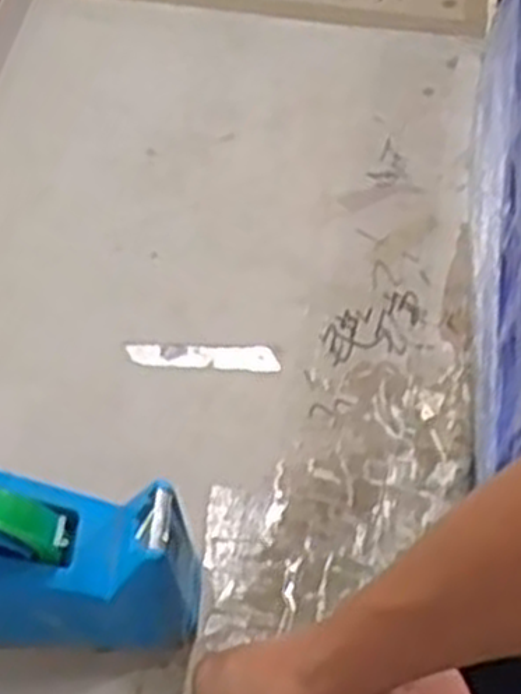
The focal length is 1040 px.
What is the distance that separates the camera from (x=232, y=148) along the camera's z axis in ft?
2.657

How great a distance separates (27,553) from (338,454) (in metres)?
0.215

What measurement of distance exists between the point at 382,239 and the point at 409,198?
0.042 m

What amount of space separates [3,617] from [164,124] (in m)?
0.429

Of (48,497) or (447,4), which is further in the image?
(447,4)

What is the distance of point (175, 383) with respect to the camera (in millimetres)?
683

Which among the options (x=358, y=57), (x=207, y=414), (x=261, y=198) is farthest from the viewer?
(x=358, y=57)

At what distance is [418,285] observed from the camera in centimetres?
72.8

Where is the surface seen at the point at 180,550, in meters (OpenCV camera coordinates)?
(-0.043, 0.107, 0.553)

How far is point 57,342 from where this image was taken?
694 mm

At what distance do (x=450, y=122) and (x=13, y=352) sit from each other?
1.237 ft

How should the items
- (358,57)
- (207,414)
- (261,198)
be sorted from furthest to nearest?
(358,57) > (261,198) > (207,414)

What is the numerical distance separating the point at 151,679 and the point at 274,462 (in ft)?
0.494

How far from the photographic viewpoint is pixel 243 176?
79.4 centimetres

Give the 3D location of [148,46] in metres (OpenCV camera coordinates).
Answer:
(-0.097, -0.260, 0.889)

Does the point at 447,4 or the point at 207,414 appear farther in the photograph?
the point at 447,4

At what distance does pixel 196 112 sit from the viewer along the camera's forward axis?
0.837 meters

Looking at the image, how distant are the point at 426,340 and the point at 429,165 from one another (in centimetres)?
15.7

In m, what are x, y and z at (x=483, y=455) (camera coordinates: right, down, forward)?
(0.137, 0.067, 0.661)

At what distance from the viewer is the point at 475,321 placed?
70.3 cm

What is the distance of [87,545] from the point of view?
0.532m

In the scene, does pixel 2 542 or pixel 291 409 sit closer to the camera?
pixel 2 542

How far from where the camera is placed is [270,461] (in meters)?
0.652
